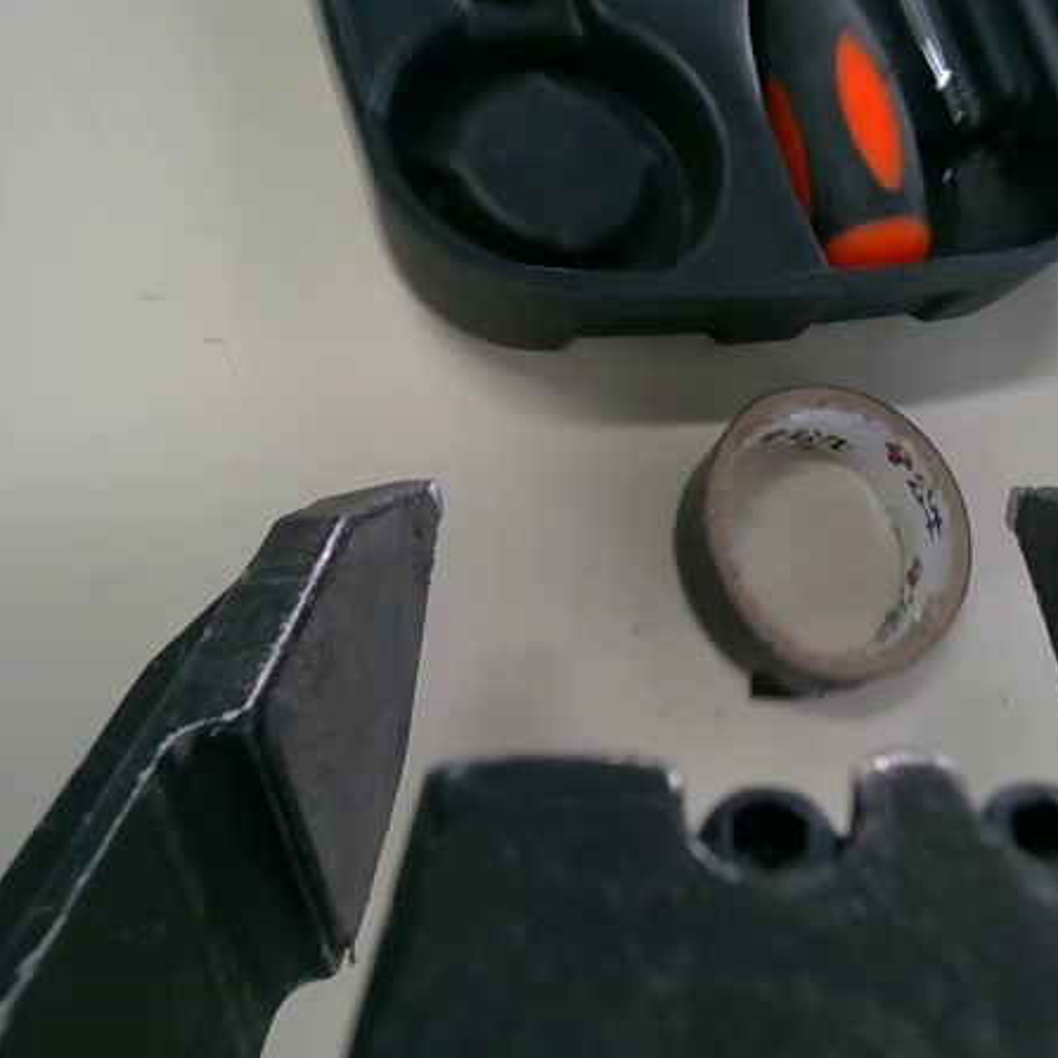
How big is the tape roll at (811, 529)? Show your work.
True size ≈ 4.8 cm
Endpoints: (726, 430), (921, 656)
Size in the image = sqrt((921 - 726)^2 + (656 - 430)^2) = 298 px
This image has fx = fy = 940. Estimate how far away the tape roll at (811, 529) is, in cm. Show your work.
Distance = focal length * true size / size in the image = 940 * 4.8 / 298 = 15.1 cm
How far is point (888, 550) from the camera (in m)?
0.169
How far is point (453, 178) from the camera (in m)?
0.150
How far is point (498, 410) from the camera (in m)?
0.155
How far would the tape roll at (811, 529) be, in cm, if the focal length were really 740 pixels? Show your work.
Distance = focal length * true size / size in the image = 740 * 4.8 / 298 = 11.9 cm
